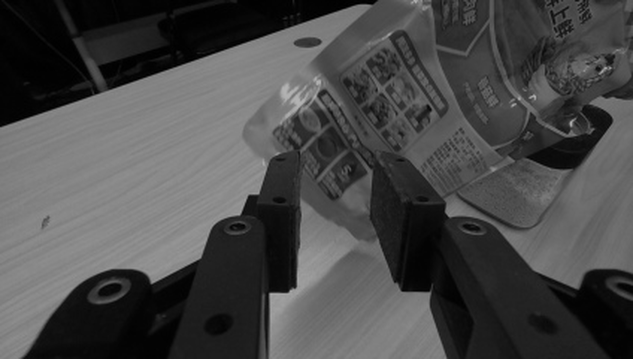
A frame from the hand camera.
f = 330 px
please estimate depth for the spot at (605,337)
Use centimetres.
Looks like 5.7cm.

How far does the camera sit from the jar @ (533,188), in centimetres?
The camera is 22.9cm from the jar @ (533,188).

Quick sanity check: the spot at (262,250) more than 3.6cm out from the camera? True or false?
true

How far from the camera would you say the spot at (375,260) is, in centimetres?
About 24.3cm.

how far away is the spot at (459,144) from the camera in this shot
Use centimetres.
About 16.1cm from the camera.

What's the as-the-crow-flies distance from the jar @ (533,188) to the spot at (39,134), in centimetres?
Around 51.1cm, point to point.

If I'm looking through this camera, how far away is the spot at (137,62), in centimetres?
Maybe 191.3cm.

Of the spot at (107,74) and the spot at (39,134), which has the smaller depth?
That would be the spot at (39,134).

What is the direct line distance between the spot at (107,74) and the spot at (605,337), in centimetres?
Around 201.6cm, point to point.

